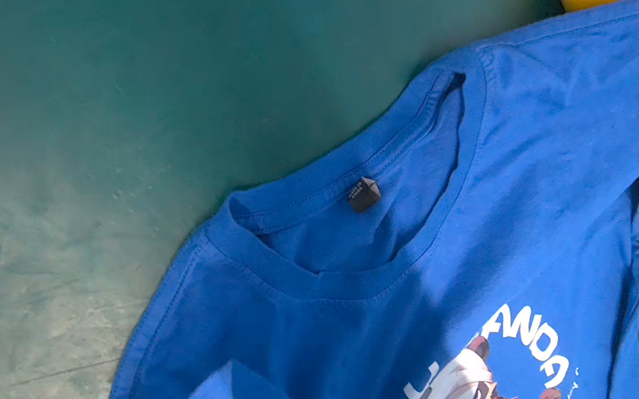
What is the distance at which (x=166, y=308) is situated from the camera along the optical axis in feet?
0.647

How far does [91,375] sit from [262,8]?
0.617ft

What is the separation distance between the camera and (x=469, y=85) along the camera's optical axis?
0.216 meters

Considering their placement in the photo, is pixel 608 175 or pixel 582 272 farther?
pixel 582 272

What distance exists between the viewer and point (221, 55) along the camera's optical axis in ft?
0.618

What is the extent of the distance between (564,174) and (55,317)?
0.973 ft

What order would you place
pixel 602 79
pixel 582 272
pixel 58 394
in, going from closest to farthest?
pixel 58 394, pixel 602 79, pixel 582 272

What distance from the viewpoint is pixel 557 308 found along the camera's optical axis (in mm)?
294

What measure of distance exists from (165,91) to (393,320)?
17.3cm

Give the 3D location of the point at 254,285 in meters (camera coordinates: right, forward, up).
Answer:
(-0.034, 0.207, -0.043)

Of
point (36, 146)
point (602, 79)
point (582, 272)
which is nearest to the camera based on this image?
point (36, 146)

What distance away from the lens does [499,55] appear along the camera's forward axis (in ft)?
0.704

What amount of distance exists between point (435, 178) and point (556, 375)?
0.203m

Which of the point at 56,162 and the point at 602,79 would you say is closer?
the point at 56,162

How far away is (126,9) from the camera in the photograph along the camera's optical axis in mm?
171

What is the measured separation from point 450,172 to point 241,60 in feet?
0.433

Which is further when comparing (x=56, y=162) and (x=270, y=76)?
(x=270, y=76)

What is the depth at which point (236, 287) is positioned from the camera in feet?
0.674

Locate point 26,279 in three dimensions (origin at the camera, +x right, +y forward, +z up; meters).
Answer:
(-0.130, 0.178, -0.033)

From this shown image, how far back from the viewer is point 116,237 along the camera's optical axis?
188 mm

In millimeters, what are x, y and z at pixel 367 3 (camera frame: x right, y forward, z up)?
(26, 208, 99)

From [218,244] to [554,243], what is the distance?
211 millimetres

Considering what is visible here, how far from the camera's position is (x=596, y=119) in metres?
0.242
